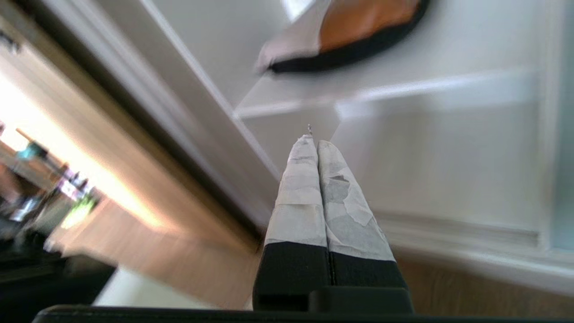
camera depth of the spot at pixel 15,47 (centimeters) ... 62
